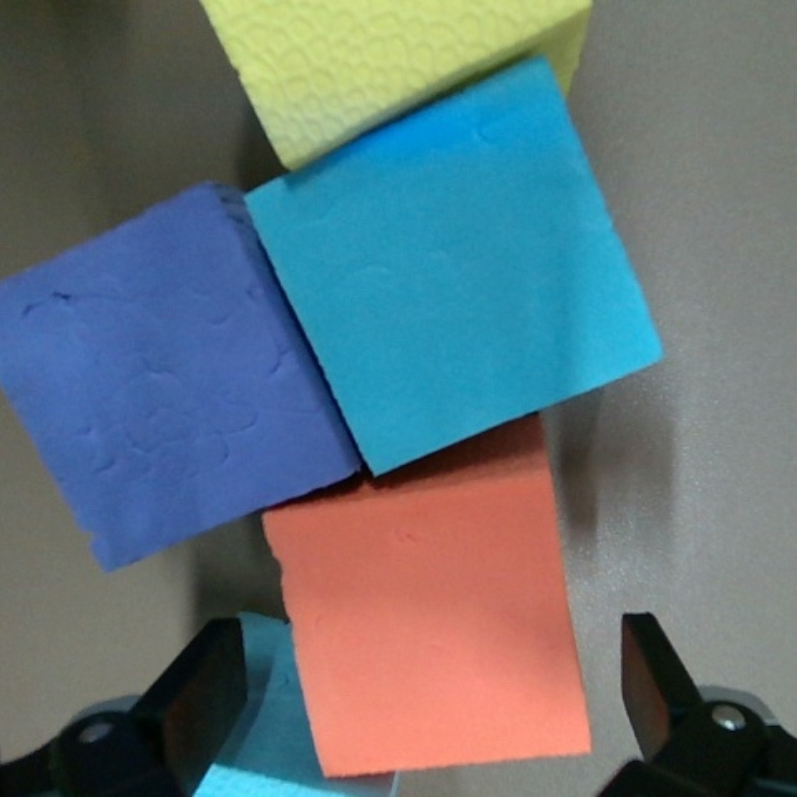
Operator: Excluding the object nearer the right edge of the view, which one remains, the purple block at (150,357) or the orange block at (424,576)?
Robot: the purple block
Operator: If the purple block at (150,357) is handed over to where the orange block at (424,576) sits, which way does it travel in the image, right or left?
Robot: right
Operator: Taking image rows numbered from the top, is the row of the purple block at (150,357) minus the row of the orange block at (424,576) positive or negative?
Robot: negative
